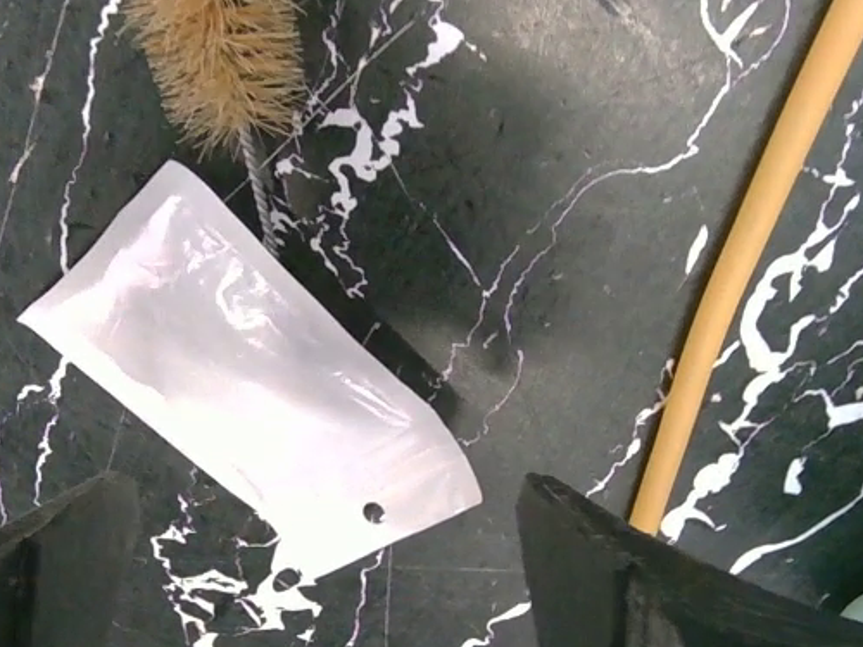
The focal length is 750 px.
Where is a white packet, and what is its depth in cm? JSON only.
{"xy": [180, 316], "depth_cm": 15.8}
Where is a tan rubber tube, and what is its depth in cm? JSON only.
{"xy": [653, 496], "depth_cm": 18.5}
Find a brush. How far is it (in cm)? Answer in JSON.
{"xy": [216, 30], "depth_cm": 11.8}
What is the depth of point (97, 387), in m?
0.178
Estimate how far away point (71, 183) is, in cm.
15.3
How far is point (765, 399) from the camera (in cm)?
17.3
